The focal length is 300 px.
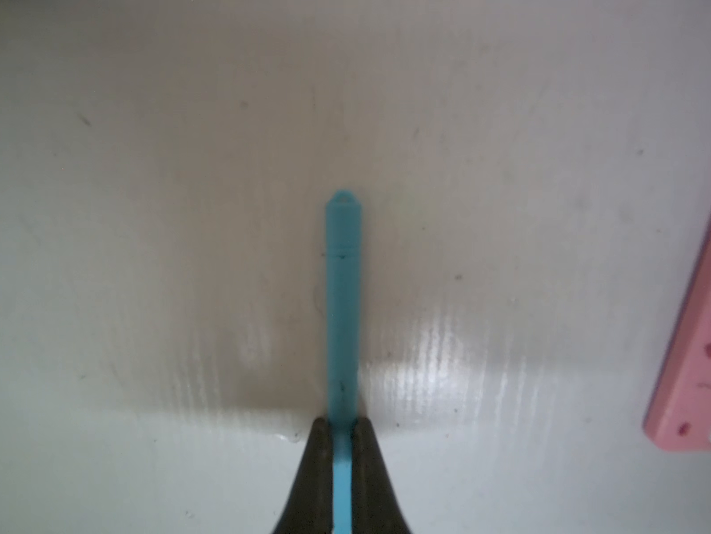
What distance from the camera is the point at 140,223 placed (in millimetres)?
73

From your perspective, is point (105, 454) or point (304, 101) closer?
point (304, 101)

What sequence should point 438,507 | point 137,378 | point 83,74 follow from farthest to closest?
point 438,507
point 137,378
point 83,74

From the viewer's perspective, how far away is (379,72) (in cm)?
6.5

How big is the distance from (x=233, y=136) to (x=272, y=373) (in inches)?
2.46

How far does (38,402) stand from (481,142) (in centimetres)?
14.4

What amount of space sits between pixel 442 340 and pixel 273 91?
75 mm

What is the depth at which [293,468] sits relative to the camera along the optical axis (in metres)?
0.10

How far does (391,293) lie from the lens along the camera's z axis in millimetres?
83

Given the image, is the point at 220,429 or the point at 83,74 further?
the point at 220,429

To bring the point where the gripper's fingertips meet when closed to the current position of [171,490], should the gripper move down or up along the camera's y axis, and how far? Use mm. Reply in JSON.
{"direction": "down", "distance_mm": 23}

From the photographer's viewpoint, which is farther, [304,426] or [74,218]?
[304,426]

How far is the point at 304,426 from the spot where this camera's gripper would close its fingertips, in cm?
1.3

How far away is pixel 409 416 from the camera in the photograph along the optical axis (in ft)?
0.32

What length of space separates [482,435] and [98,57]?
13.9 cm

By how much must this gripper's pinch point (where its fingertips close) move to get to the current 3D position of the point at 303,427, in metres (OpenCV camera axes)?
(-0.013, -0.001, 0.001)

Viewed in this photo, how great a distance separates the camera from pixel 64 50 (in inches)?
2.40

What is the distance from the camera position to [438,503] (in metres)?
0.11

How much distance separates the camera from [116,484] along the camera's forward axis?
99mm

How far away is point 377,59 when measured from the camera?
6.4 cm

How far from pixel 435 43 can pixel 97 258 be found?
0.312 ft

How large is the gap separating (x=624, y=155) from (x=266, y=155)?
0.08 m

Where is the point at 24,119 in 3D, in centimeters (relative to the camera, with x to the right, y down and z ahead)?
(-7.6, -3.2, 6.4)

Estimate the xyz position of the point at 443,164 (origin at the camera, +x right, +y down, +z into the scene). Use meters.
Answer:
(0.021, -0.023, 0.072)

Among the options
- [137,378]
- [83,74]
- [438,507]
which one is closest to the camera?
[83,74]

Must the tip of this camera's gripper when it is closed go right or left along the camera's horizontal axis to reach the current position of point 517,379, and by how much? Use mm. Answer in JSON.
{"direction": "right", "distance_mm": 53}

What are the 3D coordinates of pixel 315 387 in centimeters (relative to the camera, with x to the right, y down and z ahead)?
(-1.3, 3.5, 9.2)
